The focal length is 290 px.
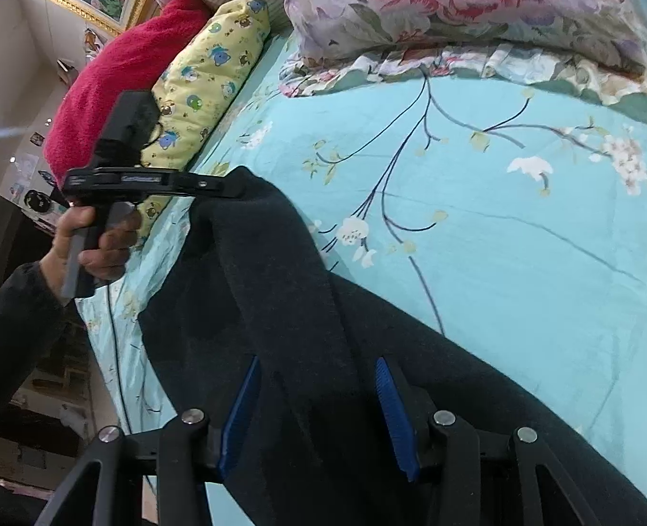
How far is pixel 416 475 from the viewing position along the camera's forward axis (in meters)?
0.060

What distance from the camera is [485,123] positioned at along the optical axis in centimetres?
16.3

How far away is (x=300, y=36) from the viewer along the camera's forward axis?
0.892ft

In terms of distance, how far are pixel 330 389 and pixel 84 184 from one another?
0.821 feet

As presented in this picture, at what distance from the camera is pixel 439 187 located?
16.9 centimetres

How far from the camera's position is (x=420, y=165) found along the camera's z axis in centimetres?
18.3

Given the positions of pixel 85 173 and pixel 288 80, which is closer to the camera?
pixel 85 173

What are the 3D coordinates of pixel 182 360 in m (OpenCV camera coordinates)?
(-0.130, 0.088, 0.241)

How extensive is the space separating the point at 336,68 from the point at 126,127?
223mm

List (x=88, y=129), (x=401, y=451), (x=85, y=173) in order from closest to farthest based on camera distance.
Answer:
(x=401, y=451) → (x=85, y=173) → (x=88, y=129)

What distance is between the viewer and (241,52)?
1.273 ft

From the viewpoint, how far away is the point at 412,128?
0.649 feet

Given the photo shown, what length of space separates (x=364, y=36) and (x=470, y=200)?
0.204 metres

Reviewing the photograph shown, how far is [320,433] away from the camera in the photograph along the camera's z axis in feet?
0.438

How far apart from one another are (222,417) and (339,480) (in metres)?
0.093

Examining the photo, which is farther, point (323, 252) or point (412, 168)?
point (323, 252)

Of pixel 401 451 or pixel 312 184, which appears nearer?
pixel 401 451

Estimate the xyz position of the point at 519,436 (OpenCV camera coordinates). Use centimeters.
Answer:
(5.9, 4.9, 6.1)

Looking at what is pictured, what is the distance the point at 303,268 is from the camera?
7.07 inches

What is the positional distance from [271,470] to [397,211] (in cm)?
18.3

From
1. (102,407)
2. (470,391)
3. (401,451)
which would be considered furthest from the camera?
(102,407)

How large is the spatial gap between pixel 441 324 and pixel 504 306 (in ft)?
0.114

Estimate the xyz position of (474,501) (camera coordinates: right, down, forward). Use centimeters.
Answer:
(3.4, 5.1, 4.2)
